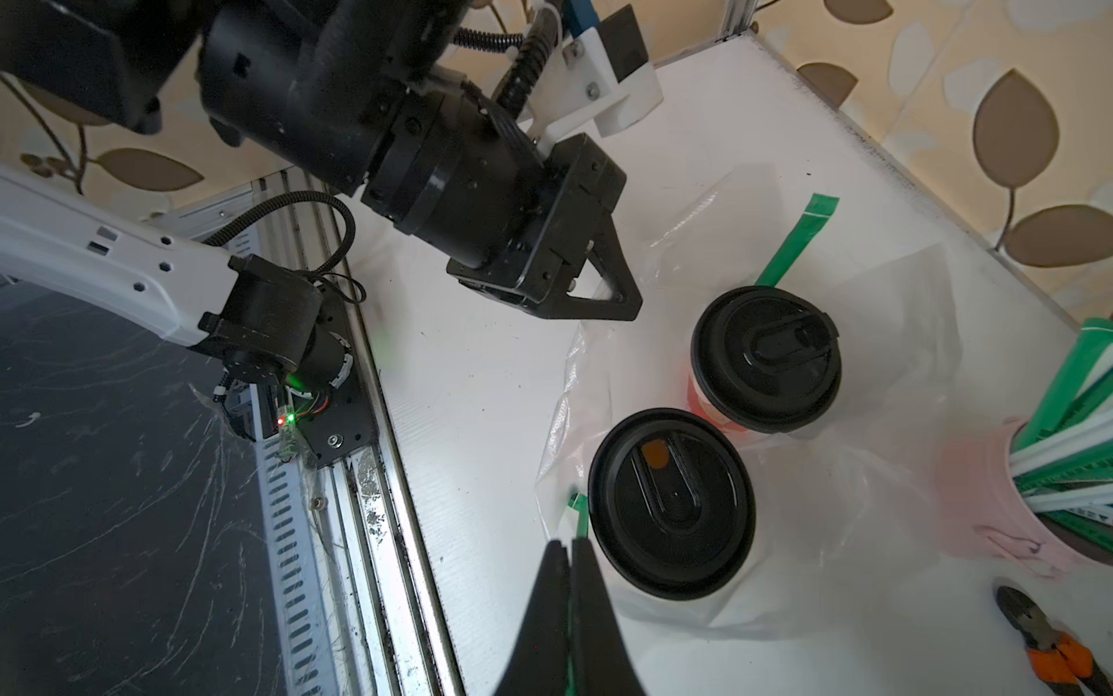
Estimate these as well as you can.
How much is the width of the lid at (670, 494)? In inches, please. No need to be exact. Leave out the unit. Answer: 4
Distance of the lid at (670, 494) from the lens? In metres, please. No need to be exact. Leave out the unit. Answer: 0.21
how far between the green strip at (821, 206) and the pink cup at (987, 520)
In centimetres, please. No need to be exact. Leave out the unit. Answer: 27
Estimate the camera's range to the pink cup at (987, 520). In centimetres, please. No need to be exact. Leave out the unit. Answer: 29
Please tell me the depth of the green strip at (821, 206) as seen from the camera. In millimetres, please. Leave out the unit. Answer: 208
